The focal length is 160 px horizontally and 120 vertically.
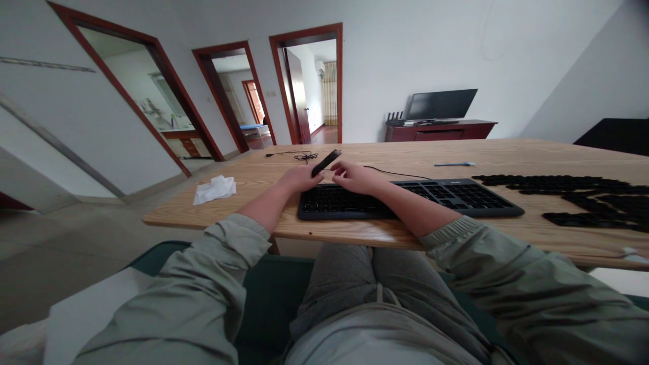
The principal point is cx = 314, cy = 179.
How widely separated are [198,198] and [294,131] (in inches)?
103.84

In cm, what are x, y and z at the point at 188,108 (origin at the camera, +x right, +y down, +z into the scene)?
(-177.1, -132.5, 219.5)

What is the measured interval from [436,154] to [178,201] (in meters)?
0.92

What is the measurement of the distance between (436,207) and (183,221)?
1.670 feet

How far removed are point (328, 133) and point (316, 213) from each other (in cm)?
596.6

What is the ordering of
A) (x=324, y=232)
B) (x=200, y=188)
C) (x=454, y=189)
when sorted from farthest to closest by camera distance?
(x=200, y=188)
(x=454, y=189)
(x=324, y=232)

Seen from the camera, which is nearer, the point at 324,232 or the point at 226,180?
the point at 324,232

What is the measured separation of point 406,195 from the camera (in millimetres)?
263

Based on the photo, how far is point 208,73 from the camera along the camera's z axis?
2216mm

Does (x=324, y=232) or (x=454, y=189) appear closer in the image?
(x=324, y=232)

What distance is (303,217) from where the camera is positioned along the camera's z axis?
32.3 centimetres

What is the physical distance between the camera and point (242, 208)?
297 millimetres

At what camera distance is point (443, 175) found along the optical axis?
43.9cm

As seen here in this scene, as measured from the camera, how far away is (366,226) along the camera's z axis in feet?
0.97

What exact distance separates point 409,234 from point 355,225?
0.300 feet

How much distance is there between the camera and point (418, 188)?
0.38 metres

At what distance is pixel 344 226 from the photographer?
30.1cm

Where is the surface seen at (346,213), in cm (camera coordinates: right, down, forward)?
(6.7, 9.0, 32.3)

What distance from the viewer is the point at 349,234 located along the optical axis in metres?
0.28

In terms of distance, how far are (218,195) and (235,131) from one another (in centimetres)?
292.8

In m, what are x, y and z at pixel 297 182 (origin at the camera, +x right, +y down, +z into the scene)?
(-0.036, 0.006, 0.343)

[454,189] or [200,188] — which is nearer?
[454,189]

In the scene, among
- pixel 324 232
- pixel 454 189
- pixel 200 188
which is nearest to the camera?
pixel 324 232
